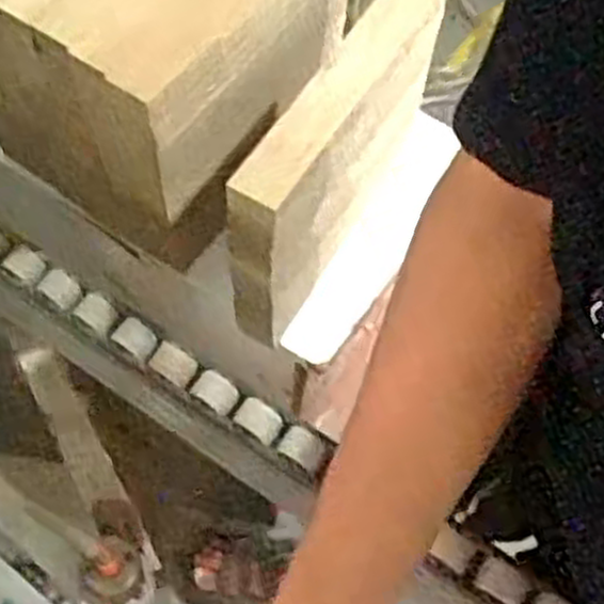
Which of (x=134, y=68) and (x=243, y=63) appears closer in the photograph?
(x=134, y=68)

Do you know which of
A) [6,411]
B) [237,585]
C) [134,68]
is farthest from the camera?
[237,585]

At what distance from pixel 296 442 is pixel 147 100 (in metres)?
0.292

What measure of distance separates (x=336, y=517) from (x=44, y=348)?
509 millimetres

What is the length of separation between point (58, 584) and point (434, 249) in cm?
55.5

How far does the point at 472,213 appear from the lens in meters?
0.473

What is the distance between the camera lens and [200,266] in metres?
0.938

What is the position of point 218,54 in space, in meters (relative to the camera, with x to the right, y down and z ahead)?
(-0.070, -0.207, 0.690)

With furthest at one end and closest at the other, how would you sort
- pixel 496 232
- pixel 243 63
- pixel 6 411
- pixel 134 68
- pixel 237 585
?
pixel 237 585, pixel 6 411, pixel 243 63, pixel 134 68, pixel 496 232

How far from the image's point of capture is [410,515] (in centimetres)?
49.1

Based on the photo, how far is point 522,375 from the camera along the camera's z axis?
49.0cm

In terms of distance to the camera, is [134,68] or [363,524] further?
[134,68]

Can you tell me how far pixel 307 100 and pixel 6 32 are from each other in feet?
0.945

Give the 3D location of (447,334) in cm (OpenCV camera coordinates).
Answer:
(8.0, 1.6, 49.1)

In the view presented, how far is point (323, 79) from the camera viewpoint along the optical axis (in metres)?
0.693

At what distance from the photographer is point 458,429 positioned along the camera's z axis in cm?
49.3

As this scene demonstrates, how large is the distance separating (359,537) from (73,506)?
434 mm

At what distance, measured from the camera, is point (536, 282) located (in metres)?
0.478

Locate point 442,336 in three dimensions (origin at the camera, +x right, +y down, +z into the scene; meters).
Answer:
(0.078, 0.018, 0.492)

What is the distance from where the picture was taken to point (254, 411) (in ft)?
2.232

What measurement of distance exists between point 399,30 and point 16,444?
0.547m

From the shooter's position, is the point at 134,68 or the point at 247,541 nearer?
the point at 134,68

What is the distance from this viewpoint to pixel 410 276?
0.489 m
